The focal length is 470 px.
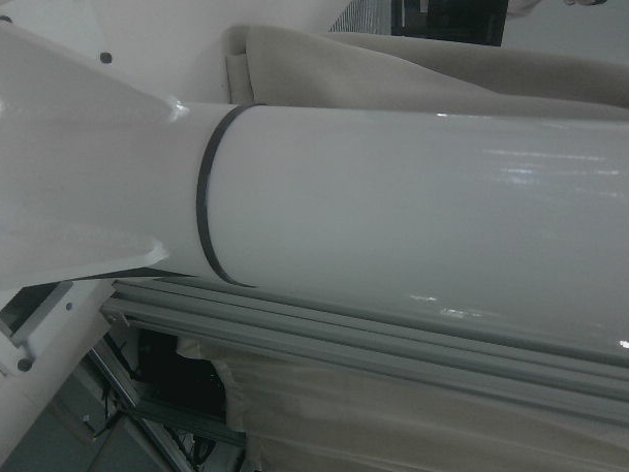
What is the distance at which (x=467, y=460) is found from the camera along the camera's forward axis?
3.764ft

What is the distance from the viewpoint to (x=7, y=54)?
0.307 m

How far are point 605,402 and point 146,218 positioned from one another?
0.346 m

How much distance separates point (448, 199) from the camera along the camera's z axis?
233mm

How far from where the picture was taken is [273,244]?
0.267 meters

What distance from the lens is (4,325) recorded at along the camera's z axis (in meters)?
0.379

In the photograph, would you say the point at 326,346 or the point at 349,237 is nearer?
the point at 349,237

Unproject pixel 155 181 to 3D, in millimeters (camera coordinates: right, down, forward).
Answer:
(-95, -33, 283)

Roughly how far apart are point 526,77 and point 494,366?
0.428 m

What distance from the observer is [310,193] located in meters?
0.254

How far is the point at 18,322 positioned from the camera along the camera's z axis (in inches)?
15.41

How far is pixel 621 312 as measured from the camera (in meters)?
0.220

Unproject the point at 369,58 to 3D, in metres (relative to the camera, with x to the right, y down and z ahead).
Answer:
(0.070, -0.228, 0.608)

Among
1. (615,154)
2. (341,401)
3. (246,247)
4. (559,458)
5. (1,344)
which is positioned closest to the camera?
(615,154)

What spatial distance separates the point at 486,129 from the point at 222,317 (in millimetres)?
305

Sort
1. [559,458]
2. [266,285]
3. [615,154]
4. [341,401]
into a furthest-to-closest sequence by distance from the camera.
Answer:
1. [341,401]
2. [559,458]
3. [266,285]
4. [615,154]

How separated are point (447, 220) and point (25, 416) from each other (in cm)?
39.3

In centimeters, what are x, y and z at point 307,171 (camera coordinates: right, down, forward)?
(-0.4, -3.5, 25.6)

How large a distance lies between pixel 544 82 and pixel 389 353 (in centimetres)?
44.3

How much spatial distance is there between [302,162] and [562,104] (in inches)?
18.59

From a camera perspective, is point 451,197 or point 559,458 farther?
point 559,458

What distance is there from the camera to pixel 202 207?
0.894ft

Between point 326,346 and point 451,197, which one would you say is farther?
point 326,346
